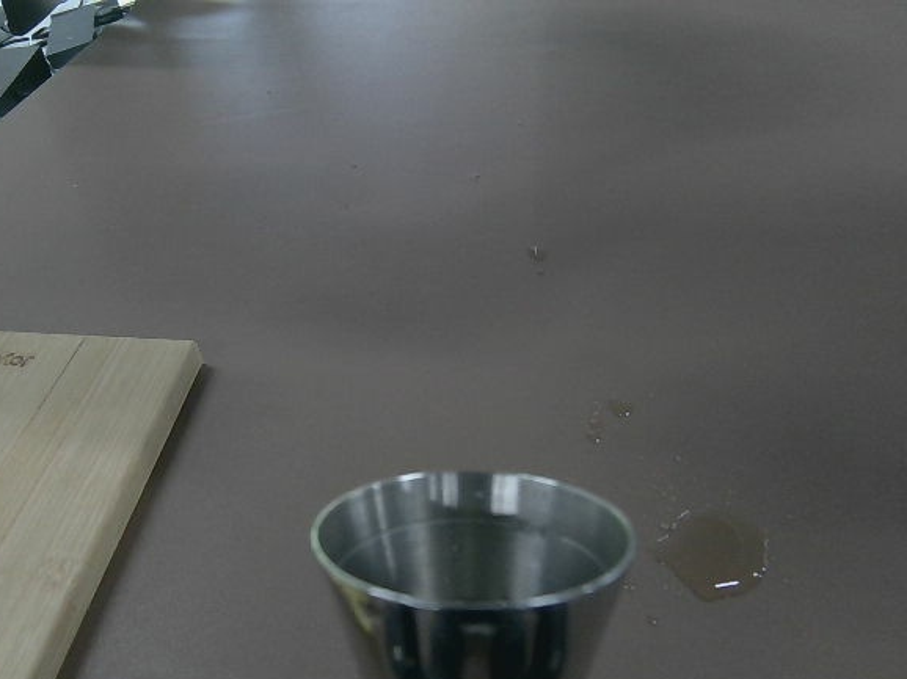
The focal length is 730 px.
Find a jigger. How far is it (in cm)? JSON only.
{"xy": [476, 580], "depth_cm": 14.0}
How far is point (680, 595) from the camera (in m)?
0.293
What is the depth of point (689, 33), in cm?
71.2
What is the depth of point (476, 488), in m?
0.139
